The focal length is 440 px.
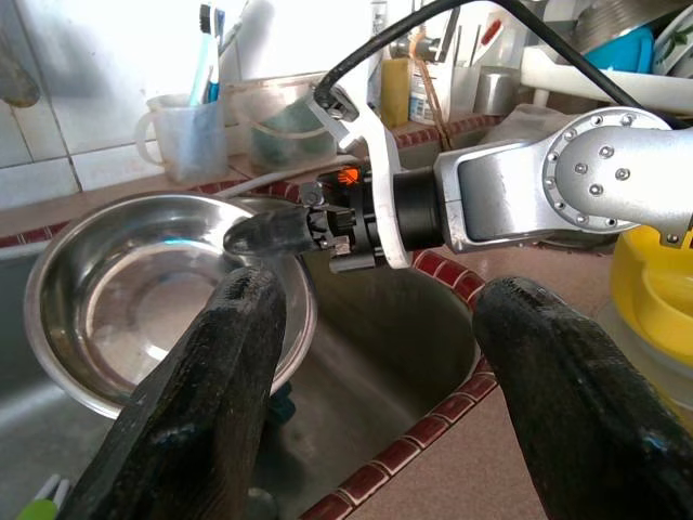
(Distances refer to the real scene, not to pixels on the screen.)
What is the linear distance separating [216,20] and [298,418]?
359 mm

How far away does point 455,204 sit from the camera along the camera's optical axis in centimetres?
22.7

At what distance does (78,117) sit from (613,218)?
448mm

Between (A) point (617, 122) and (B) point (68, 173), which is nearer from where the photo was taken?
(A) point (617, 122)

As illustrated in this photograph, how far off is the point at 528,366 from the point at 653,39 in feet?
2.714

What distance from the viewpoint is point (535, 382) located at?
76 mm

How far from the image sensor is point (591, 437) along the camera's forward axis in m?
0.061

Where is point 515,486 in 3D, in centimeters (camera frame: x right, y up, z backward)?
(6.8, -9.4, -17.5)

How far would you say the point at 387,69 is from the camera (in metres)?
0.594

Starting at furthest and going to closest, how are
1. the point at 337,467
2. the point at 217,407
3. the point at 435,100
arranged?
the point at 435,100 > the point at 337,467 > the point at 217,407

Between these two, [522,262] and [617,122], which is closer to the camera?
[617,122]

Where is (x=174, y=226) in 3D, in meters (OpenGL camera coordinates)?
(-0.117, 0.019, -0.292)

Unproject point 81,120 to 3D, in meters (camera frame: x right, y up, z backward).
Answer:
(-0.255, 0.128, -0.415)

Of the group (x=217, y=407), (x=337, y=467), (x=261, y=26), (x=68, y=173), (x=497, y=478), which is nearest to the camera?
(x=217, y=407)

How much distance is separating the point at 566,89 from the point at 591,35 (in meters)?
0.111

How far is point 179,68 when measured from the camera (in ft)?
1.487

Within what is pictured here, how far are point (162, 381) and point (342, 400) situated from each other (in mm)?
370

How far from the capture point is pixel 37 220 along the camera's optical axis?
0.385 meters

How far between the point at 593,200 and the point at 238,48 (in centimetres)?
42.5

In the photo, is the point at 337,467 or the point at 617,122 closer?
the point at 617,122

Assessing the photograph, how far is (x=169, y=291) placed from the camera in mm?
283

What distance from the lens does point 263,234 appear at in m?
0.258

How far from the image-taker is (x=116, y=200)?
272mm
